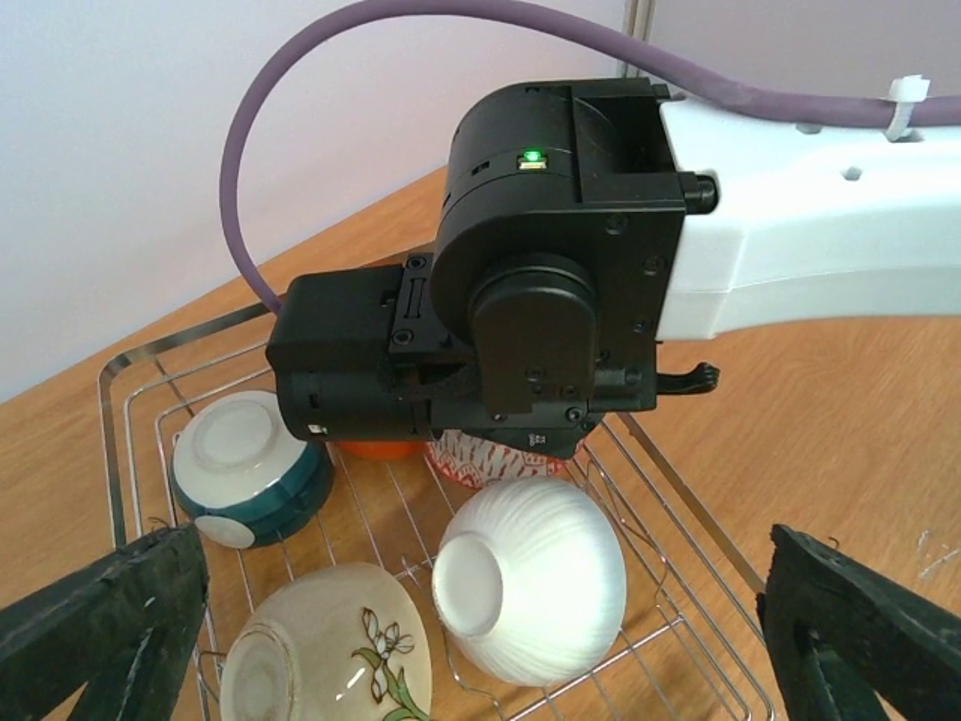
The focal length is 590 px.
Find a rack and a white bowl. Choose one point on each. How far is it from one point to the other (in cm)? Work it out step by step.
Rack: at (685, 660), depth ≈ 38.0 cm
White bowl: at (529, 585), depth ≈ 29.9 cm
Offset across the image ≈ 13.7 cm
Depth offset = 38.0 - 29.9 = 8.1 cm
Distance = √(offset across the image² + depth offset²) = √(13.7² + 8.1²) = 15.9 cm
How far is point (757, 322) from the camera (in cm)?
17.1
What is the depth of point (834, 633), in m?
0.07
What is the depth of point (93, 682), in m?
0.08
